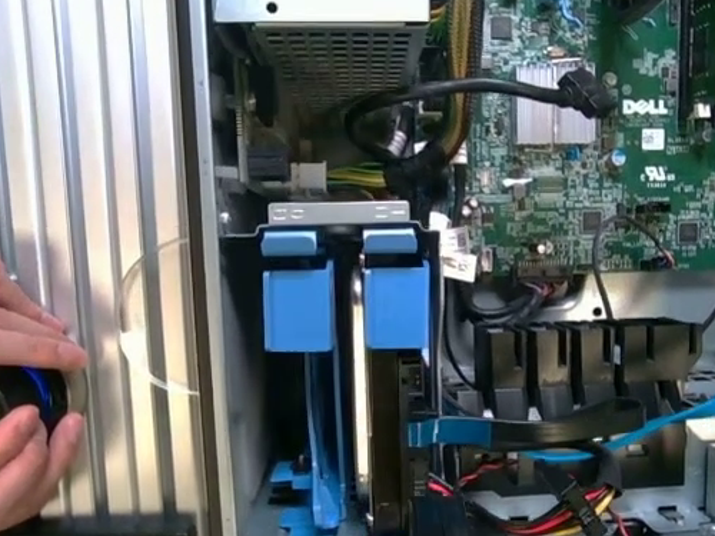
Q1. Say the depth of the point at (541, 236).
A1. Somewhere near 31.7 cm.

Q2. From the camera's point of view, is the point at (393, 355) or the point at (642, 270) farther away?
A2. That's the point at (642, 270).

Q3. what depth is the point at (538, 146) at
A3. Close to 31.4 cm.

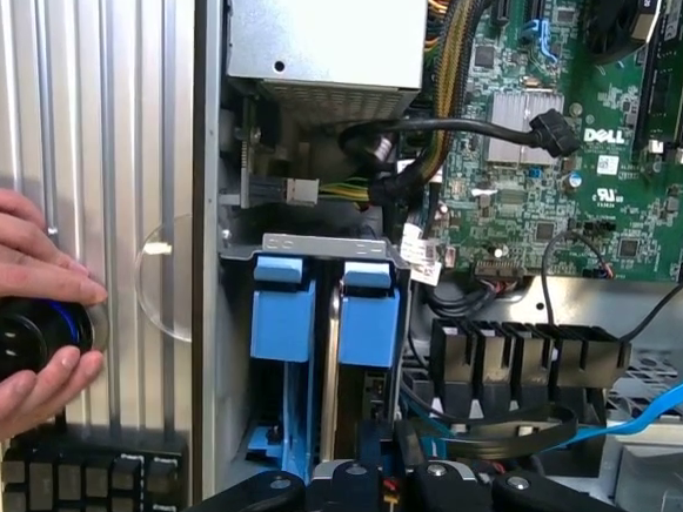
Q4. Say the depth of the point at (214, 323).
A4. Somewhere near 15.7 cm.

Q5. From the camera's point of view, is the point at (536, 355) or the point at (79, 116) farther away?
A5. That's the point at (79, 116).

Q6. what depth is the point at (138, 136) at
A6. Close to 32.0 cm.

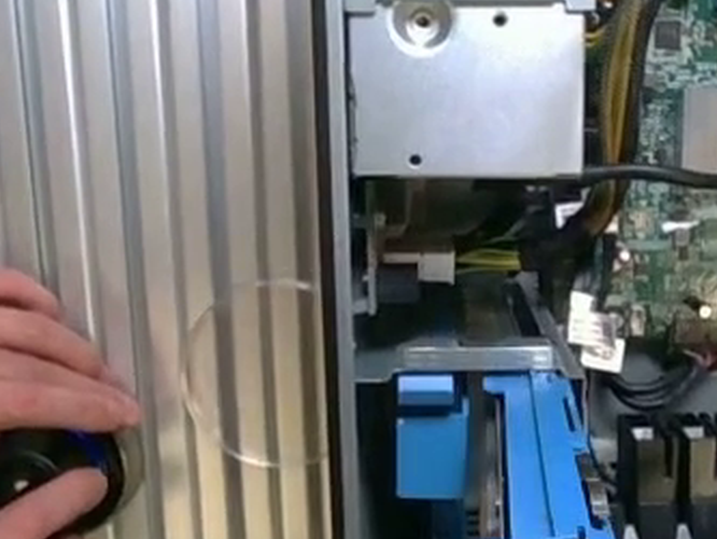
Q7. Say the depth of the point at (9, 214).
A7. Somewhere near 42.4 cm.

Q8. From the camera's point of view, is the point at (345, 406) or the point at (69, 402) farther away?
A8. That's the point at (69, 402).

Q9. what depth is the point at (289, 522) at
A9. Close to 43.6 cm.

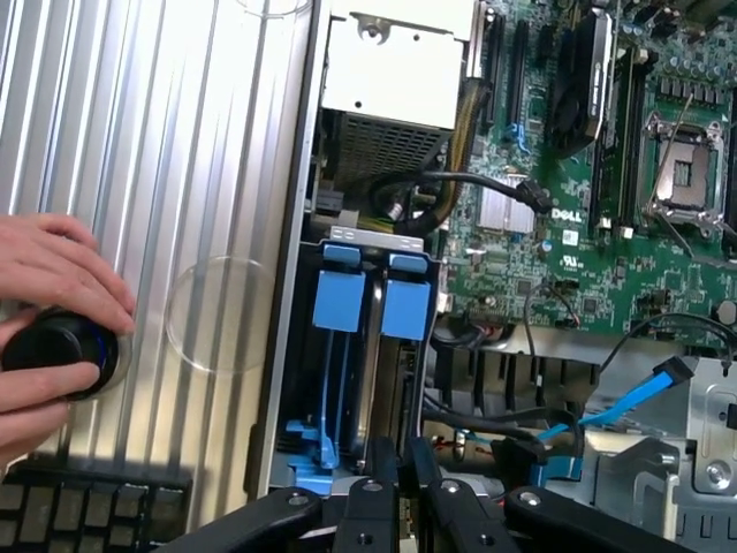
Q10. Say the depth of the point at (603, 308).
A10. Somewhere near 37.1 cm.

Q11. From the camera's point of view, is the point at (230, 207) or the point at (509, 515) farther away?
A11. That's the point at (230, 207).

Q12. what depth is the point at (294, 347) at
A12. Close to 23.7 cm.

